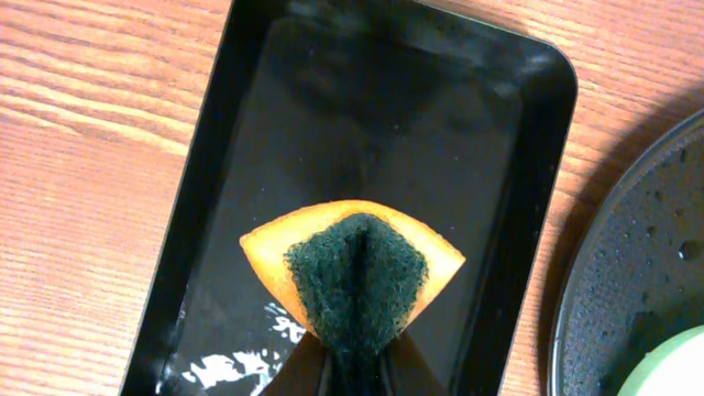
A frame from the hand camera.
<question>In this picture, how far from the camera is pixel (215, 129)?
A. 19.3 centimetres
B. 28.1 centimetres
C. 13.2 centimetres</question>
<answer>A</answer>
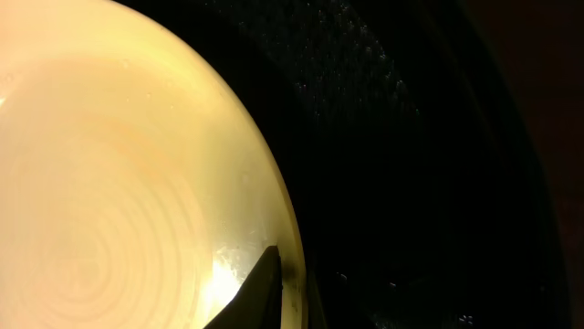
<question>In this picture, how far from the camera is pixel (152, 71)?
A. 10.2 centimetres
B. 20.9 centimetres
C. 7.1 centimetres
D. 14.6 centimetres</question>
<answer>A</answer>
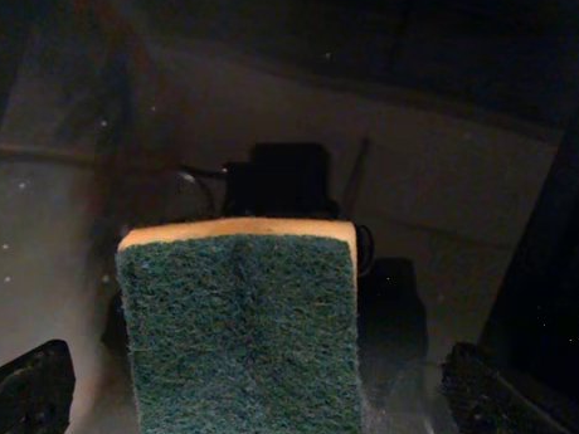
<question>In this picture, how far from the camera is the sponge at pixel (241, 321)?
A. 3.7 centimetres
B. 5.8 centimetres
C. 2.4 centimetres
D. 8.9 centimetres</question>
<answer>D</answer>
